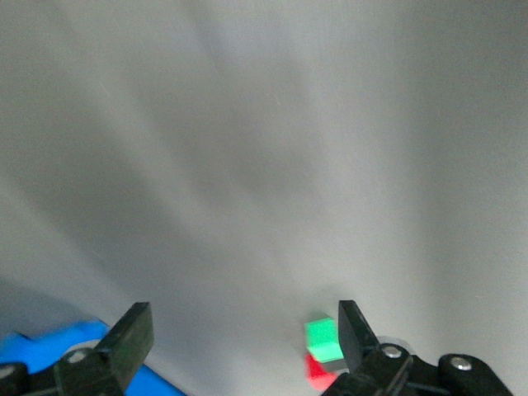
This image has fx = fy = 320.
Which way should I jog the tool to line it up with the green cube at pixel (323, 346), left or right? right
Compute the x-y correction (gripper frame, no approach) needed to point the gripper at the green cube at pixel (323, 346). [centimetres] right: 7.9; down: 13.3
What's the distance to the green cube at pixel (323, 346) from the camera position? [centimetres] 38.6
